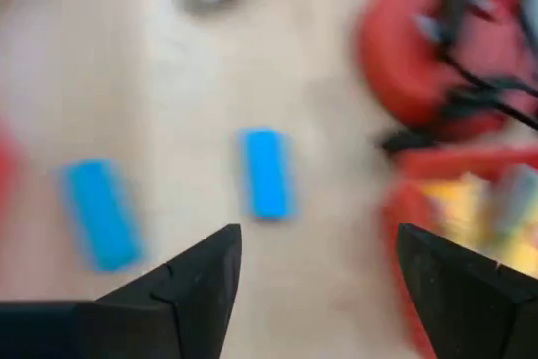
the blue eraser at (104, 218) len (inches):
2
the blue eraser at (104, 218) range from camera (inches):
6
